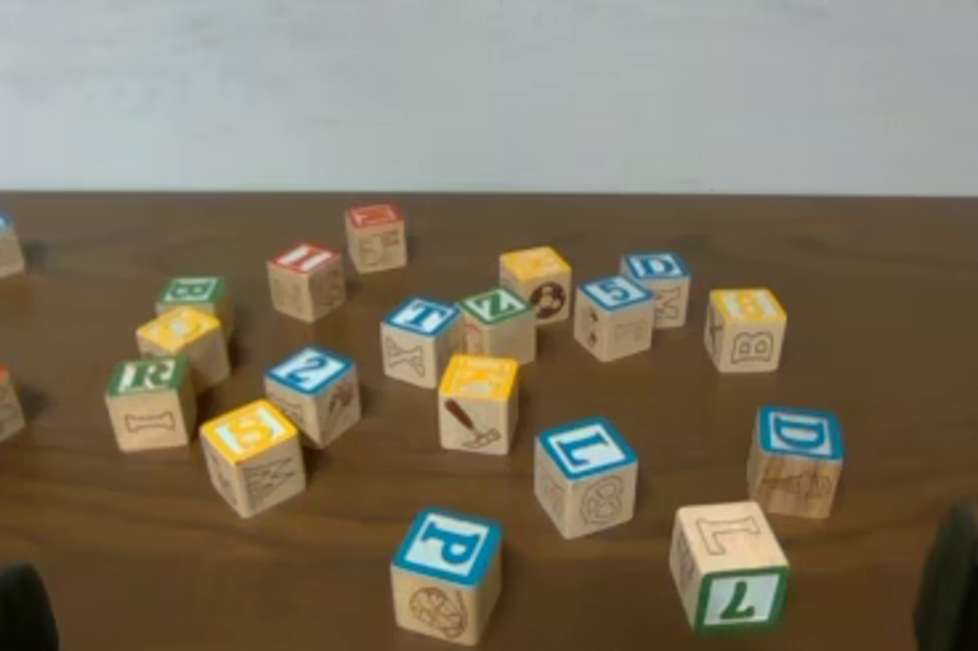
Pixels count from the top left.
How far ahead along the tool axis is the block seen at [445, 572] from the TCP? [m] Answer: 0.150 m in the pointing direction.
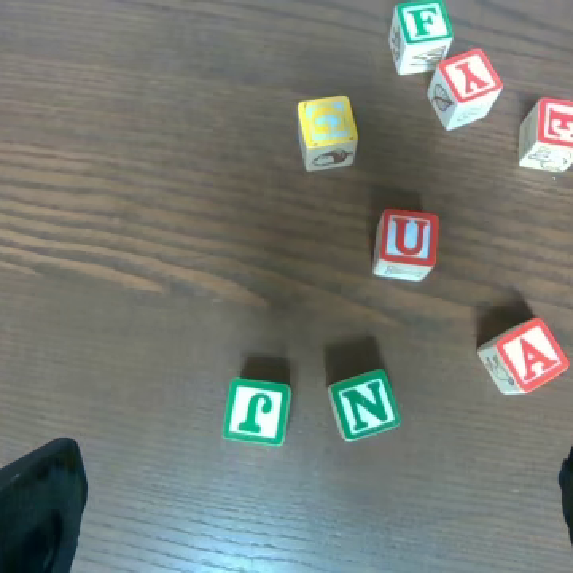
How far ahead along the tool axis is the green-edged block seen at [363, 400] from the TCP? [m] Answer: 0.136 m in the pointing direction.
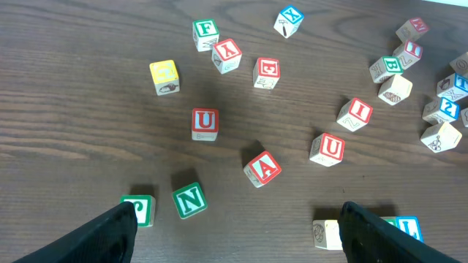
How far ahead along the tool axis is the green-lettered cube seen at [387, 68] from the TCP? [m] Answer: 0.297 m in the pointing direction.
